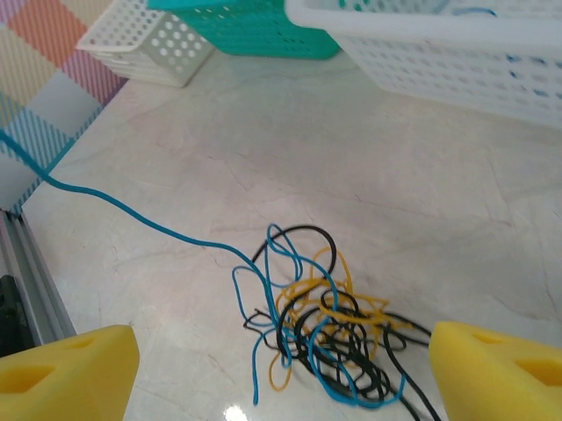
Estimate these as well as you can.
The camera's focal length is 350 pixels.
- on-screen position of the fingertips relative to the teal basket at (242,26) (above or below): below
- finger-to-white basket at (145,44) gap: 17 inches
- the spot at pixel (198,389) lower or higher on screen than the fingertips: lower
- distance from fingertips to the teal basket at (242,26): 14 inches
